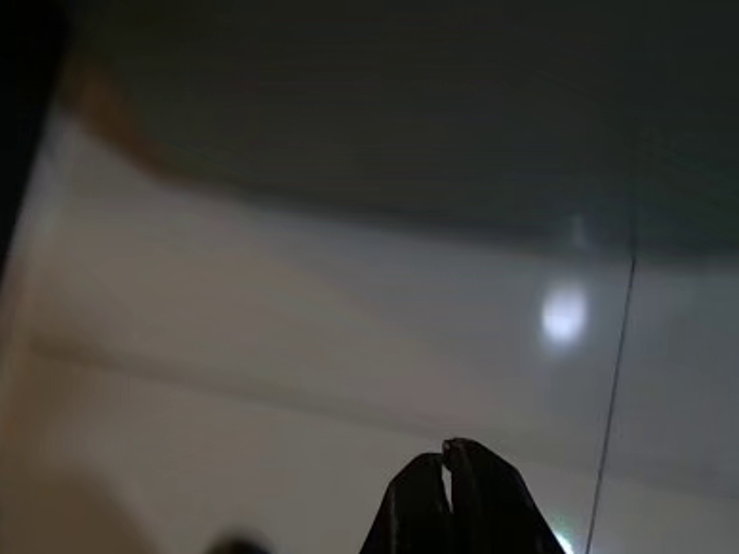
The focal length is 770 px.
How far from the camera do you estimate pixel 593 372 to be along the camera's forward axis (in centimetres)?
69.1

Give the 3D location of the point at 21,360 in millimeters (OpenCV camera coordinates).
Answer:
(-318, 77, 705)

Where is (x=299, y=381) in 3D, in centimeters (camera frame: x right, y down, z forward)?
(-6.4, 9.7, 71.0)

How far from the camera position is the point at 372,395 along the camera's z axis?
688 mm

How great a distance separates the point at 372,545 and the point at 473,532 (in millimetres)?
12

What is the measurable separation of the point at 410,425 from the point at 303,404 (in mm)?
101

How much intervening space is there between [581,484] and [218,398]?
1.095ft

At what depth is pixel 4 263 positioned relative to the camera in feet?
2.357

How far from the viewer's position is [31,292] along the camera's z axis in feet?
2.361

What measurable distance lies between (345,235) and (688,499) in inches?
15.80

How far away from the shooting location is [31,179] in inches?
29.71

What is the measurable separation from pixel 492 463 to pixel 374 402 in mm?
600

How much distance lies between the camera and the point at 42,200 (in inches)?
29.17

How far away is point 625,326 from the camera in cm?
70.4

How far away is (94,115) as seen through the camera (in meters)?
0.792

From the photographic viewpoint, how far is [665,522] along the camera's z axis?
0.648m

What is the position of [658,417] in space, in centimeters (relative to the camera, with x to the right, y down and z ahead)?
(25.8, 12.6, 67.7)

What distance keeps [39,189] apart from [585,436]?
0.559 meters
